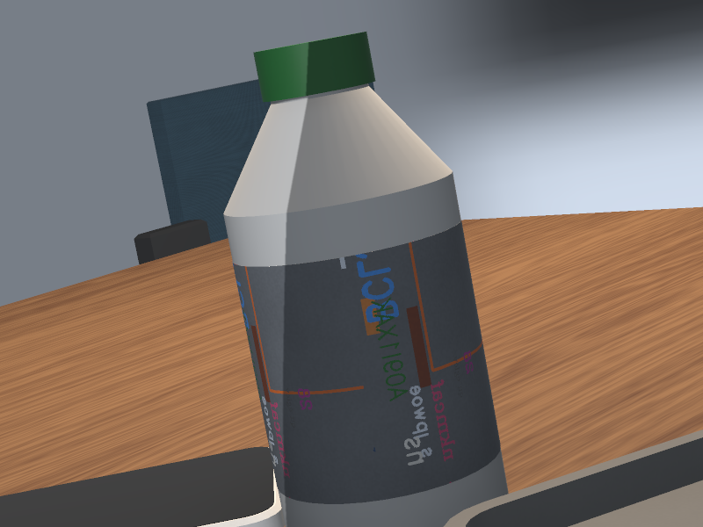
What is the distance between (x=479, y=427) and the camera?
0.388 metres

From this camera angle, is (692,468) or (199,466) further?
(199,466)

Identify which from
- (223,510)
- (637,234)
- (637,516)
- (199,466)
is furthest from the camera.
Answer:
(637,234)

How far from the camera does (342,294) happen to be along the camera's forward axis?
1.213ft

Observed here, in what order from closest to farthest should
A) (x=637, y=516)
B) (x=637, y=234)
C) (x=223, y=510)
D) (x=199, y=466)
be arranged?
(x=637, y=516) < (x=223, y=510) < (x=199, y=466) < (x=637, y=234)

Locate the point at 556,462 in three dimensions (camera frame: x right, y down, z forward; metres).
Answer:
(0.059, 0.057, 0.431)

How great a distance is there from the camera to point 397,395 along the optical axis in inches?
14.73

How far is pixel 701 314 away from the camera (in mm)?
580

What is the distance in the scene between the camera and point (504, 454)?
44.8 centimetres

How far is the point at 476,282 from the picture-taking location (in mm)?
736

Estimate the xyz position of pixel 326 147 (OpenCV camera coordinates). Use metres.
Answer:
(-0.006, -0.029, 0.373)

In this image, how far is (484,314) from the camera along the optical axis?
2.156 ft

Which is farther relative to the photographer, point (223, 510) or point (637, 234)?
point (637, 234)

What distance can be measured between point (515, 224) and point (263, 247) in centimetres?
54.0

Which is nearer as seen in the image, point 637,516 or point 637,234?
point 637,516

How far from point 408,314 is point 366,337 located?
0.039ft

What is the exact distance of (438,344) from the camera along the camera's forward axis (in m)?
0.378

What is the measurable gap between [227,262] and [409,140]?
0.594 m

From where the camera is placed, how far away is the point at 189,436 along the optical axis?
53.8 centimetres

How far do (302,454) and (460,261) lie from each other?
6.4 cm

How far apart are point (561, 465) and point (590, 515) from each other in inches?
2.23

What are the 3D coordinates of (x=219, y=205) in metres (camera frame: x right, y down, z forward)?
(-0.293, -0.128, 3.332)

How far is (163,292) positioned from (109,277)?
121 mm
